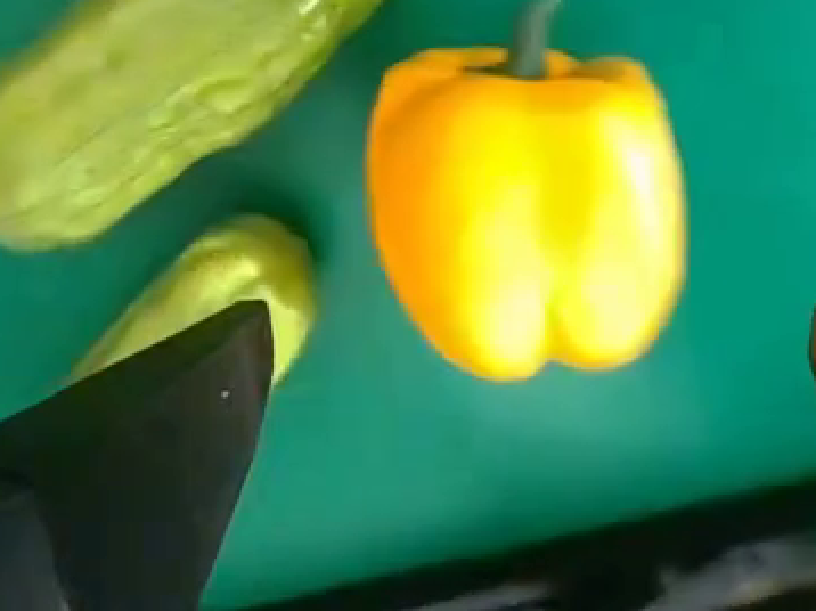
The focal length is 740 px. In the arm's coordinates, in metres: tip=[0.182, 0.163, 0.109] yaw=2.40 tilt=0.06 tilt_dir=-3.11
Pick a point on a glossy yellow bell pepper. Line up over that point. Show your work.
Glossy yellow bell pepper: pixel (527, 215)
Where the gripper would land: (515, 213)
Gap right in the image ≈ 0.002 m
Gap up in the image ≈ -0.001 m
Image right, in the arm's axes = (cos(yaw), sin(yaw)) = (cos(2.40), sin(2.40)) = (-0.737, 0.675)
Image up, in the arm's axes = (-sin(yaw), cos(yaw)) = (-0.675, -0.737)
Move = gap right × image right + gap up × image up = 0.002 × (-0.737, 0.675) + (-0.001) × (-0.675, -0.737) = (-0.001, 0.002) m
New position = tip + move = (0.182, 0.163) + (-0.001, 0.002) = (0.181, 0.165) m
Length of the move = √((-0.001)² + 0.002²) = 0.002 m
Lined up before the move (within 0.02 m)? 0.002 < 0.02, so yes
